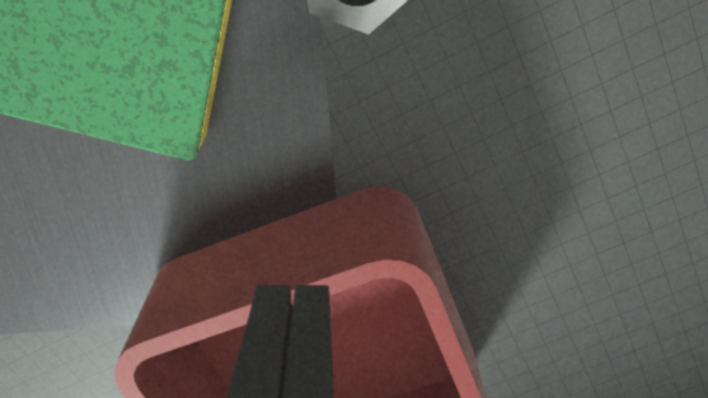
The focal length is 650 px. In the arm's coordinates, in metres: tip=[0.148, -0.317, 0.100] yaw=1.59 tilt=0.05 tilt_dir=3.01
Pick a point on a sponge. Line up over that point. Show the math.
Sponge: pixel (92, 65)
Where the gripper would land: (316, 104)
Offset right in the image ≈ -0.080 m
Offset up in the image ≈ 0.022 m
Image right, in the arm's axes = (cos(yaw), sin(yaw)) = (cos(1.59), sin(1.59)) = (-0.019, 1.000)
Image up, in the arm's axes = (-sin(yaw), cos(yaw)) = (-1.000, -0.019)
Move = offset right × image right + offset up × image up = -0.080 × (-0.019, 1.000) + 0.022 × (-1.000, -0.019) = (-0.020, -0.080) m
New position = tip + move = (0.148, -0.317) + (-0.020, -0.080) = (0.128, -0.397) m
Length of the move = √((-0.020)² + (-0.080)²) = 0.082 m
Lined up to begin with (within 0.02 m)? 0.082 ≥ 0.02, so no
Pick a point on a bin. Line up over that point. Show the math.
Bin: pixel (369, 324)
Where the gripper would land: (316, 104)
Offset right in the image ≈ 0.024 m
Offset up in the image ≈ -0.109 m
Image right, in the arm's axes = (cos(yaw), sin(yaw)) = (cos(1.59), sin(1.59)) = (-0.019, 1.000)
Image up, in the arm's axes = (-sin(yaw), cos(yaw)) = (-1.000, -0.019)
Move = offset right × image right + offset up × image up = 0.024 × (-0.019, 1.000) + (-0.109) × (-1.000, -0.019) = (0.109, 0.026) m
New position = tip + move = (0.148, -0.317) + (0.109, 0.026) = (0.257, -0.291) m
Length of the move = √(0.109² + 0.026²) = 0.112 m
Lined up to begin with (within 0.02 m)? 0.112 ≥ 0.02, so no
